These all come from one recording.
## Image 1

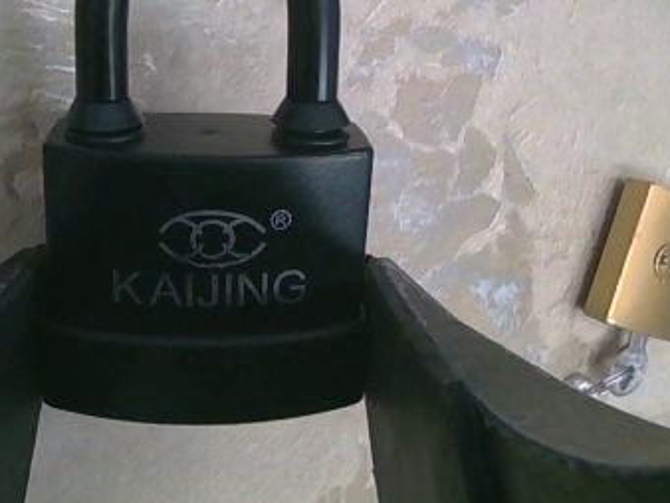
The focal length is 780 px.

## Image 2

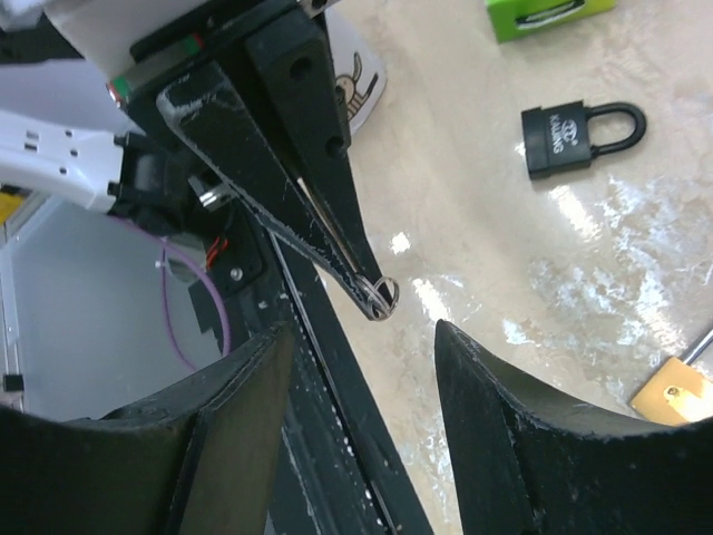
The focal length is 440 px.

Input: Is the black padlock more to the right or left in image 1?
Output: left
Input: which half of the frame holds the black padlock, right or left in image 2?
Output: right
